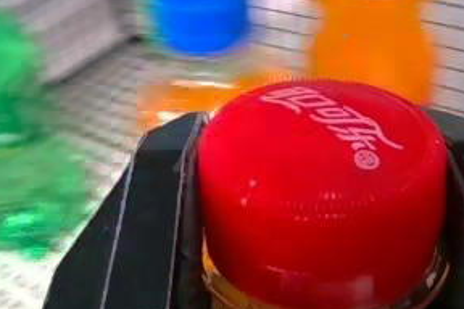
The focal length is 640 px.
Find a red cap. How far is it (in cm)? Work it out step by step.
Location: (319, 176)
Opposite edges: (202, 210), (445, 210)
Size in the image = 445 - 202 = 243 px
Real size ≈ 2.8 cm
Distance from the camera = focal length * real size / size in the image = 640 * 2.8 / 243 = 7.4 cm
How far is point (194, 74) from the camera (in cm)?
19.9
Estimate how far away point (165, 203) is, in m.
0.07
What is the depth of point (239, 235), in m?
0.07
